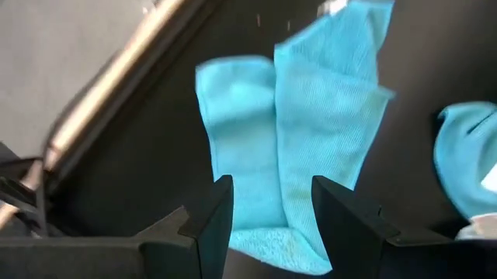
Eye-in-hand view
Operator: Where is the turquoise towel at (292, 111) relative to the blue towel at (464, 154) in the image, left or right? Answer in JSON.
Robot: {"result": "left"}
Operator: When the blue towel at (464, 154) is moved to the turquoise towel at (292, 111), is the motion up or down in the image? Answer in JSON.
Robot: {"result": "up"}
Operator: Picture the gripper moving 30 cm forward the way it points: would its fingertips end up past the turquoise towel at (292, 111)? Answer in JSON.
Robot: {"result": true}
